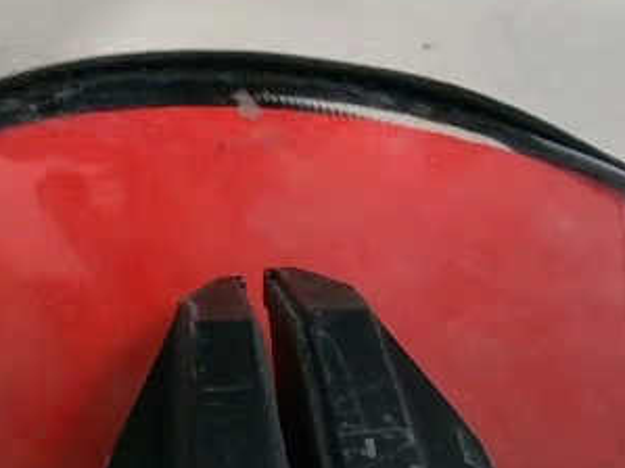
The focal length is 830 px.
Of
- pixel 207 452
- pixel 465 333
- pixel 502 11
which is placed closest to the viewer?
pixel 207 452

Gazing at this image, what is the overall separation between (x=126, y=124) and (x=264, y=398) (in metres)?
0.07

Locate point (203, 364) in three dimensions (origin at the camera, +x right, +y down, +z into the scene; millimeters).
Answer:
(-10, 12, 73)

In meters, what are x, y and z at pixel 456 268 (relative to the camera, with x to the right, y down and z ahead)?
(0.019, 0.005, 0.118)

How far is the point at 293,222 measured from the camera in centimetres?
12.1

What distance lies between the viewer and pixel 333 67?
0.488 ft

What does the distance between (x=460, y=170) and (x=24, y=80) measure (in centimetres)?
7.6

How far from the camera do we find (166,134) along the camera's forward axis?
0.429ft

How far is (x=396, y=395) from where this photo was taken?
0.237ft

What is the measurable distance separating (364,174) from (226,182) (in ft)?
0.07

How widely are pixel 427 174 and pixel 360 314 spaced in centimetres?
5.1

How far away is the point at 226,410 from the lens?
0.224ft

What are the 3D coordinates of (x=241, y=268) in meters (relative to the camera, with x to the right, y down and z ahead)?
(-0.010, 0.005, 0.114)

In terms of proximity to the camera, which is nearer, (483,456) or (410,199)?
(483,456)

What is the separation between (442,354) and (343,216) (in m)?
0.03

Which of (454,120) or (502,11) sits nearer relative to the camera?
(454,120)

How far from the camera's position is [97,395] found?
99mm

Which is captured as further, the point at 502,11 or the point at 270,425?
the point at 502,11

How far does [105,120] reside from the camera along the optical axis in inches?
5.22

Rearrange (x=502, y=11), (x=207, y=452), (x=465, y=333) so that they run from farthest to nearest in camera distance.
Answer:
(x=502, y=11)
(x=465, y=333)
(x=207, y=452)

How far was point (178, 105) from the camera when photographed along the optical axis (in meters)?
0.14

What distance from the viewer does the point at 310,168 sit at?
12.8 cm
